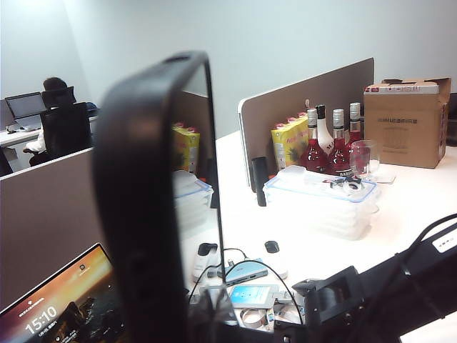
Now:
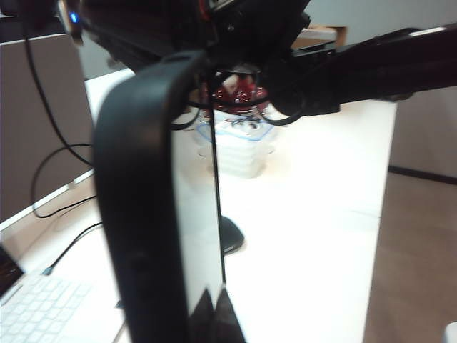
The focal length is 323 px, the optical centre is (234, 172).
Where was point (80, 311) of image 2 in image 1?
out of view
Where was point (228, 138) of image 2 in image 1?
[328, 200]
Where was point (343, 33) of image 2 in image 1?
[447, 85]
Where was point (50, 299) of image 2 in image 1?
out of view
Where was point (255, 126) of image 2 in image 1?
[356, 187]
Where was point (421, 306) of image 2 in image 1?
out of view
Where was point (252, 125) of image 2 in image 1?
[352, 186]
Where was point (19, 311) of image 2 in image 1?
out of view
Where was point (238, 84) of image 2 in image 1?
[334, 145]
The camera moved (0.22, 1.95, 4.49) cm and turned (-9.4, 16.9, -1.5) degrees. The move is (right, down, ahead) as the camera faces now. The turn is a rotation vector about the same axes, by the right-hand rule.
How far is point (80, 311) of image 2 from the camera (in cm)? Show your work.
Match in image 1: out of view, so can't triangulate
Depth: about 50.2 cm
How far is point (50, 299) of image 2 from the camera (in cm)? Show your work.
Match in image 1: out of view, so can't triangulate
Depth: about 51.9 cm
